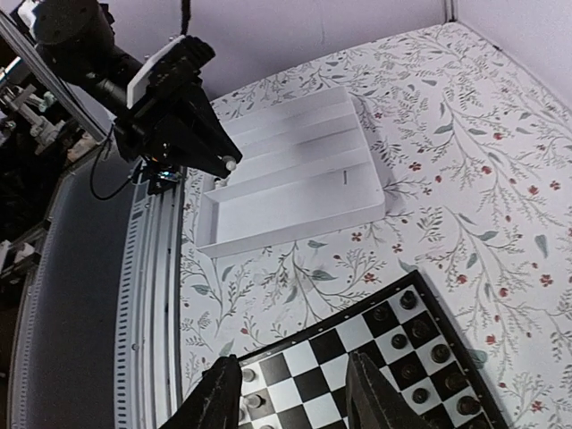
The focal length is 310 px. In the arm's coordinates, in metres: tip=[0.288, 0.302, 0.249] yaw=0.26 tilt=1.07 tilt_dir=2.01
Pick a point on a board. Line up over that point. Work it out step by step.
Board: at (399, 325)
Where the gripper would land: (359, 383)
Error right in the picture ≈ 0.049 m
Error up in the picture ≈ 0.054 m
Picture right, in the arm's axes = (cos(yaw), sin(yaw)) = (cos(0.26), sin(0.26)) = (0.966, 0.257)
Picture up, in the arm's axes = (-sin(yaw), cos(yaw)) = (-0.257, 0.966)
Move = error right · picture right + error up · picture up = 0.049 · (0.966, 0.257) + 0.054 · (-0.257, 0.966) = (0.033, 0.065) m
Target = tip + move = (0.288, 0.302) + (0.033, 0.065) = (0.321, 0.367) m
Length of the move = √(0.033² + 0.065²) = 0.073 m
Already lined up (within 0.02 m)? 0.073 ≥ 0.02, so no
